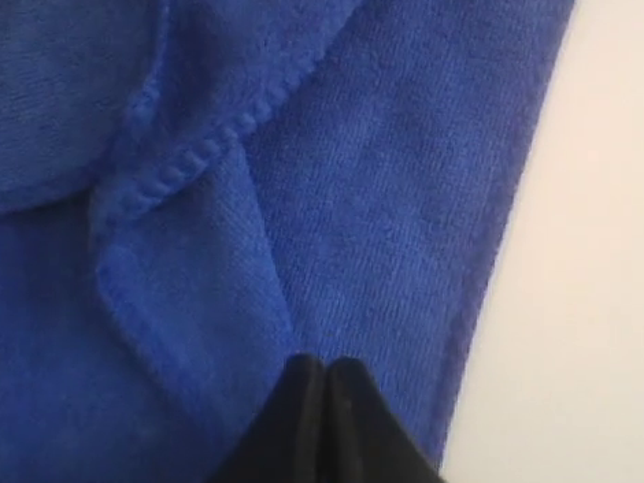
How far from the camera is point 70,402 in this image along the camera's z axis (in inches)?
5.97

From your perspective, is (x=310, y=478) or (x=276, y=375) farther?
(x=276, y=375)

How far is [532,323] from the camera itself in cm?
14.9

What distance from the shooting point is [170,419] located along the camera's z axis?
14.8cm

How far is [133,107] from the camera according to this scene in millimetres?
142

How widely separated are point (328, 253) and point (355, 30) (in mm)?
52

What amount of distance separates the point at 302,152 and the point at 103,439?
0.077 meters

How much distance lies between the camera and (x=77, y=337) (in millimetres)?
153

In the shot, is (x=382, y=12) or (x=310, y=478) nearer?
(x=310, y=478)

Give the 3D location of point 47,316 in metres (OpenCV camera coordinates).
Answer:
(-0.062, 0.017, 0.154)

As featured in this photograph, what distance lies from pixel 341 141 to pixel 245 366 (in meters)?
0.055

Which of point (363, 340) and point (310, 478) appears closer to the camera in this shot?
point (310, 478)

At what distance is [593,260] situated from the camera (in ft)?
0.489

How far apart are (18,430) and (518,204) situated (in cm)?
12.1

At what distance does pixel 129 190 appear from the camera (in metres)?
0.148

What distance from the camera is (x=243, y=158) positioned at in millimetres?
154

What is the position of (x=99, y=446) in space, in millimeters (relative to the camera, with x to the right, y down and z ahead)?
(-49, 45, 150)

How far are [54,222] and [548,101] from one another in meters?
0.116

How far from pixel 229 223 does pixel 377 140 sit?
0.126ft

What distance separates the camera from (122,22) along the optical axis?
0.499ft

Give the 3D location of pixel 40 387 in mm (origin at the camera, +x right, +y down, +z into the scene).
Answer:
(-63, 33, 152)
